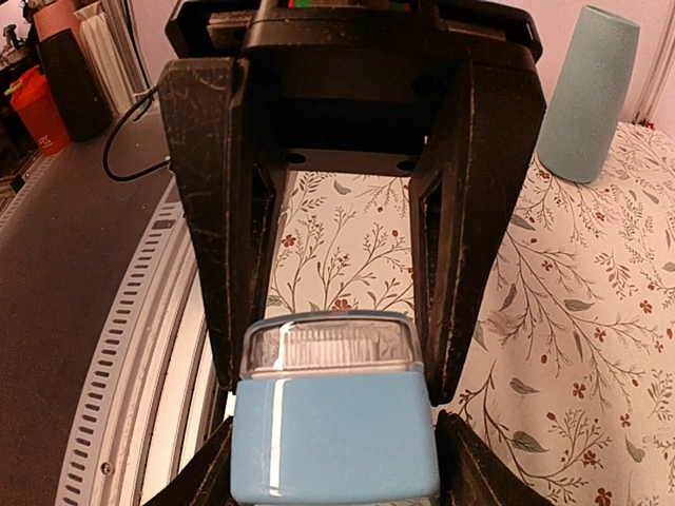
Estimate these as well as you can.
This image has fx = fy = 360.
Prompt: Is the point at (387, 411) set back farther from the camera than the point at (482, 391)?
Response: No.

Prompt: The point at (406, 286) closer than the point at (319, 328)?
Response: No.

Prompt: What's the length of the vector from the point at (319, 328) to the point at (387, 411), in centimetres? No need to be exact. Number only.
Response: 2

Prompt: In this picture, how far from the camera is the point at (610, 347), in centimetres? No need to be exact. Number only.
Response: 25

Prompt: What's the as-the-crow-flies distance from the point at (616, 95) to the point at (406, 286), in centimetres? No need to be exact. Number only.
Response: 32

